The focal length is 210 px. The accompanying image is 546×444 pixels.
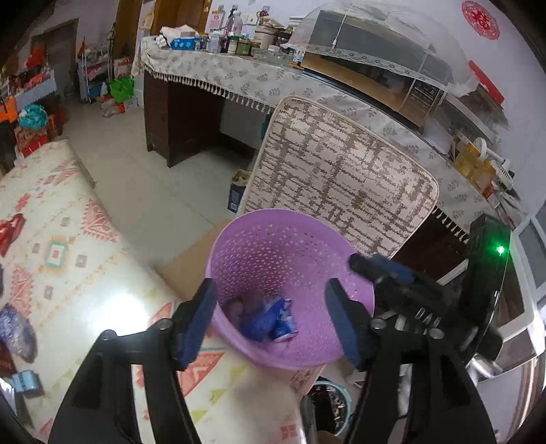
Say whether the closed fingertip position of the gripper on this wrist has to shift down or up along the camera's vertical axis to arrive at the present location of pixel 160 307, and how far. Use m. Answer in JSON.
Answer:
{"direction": "down", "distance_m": 0.050}

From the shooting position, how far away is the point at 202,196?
1311mm

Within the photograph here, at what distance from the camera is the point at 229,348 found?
0.18 metres

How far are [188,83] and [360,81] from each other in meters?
0.84

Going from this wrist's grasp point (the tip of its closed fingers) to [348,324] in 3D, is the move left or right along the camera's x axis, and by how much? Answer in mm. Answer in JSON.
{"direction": "right", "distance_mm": 33}

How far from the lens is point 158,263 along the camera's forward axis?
956 mm

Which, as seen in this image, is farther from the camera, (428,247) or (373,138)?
(428,247)

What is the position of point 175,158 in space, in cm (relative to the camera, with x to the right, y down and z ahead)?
(-74.0, -52.4, 142.5)

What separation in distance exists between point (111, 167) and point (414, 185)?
74.03 inches

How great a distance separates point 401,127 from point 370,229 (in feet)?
1.26

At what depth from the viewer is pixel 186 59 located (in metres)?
0.76

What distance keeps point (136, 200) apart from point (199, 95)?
834 millimetres

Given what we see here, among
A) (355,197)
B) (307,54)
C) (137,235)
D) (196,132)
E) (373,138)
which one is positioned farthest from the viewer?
(196,132)

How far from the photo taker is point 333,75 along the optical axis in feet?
1.93

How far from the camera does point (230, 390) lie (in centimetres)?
15.3

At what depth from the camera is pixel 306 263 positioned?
1.153 feet

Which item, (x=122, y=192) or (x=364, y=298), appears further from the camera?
(x=122, y=192)

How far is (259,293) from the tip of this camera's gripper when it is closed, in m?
0.30

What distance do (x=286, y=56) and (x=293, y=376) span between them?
3.667 ft

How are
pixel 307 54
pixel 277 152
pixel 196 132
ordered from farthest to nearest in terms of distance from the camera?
pixel 196 132 → pixel 307 54 → pixel 277 152

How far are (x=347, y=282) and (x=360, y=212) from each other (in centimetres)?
19.7

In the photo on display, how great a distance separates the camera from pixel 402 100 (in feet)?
1.69

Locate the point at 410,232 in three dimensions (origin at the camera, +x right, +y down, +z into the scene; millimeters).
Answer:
(308, 12, 394)

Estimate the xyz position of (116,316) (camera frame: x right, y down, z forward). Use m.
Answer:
(-0.166, 0.095, 0.163)

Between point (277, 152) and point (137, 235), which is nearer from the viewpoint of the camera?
point (277, 152)

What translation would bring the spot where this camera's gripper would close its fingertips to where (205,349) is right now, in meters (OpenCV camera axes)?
(-0.065, 0.086, 0.044)

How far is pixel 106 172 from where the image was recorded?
1.23 meters
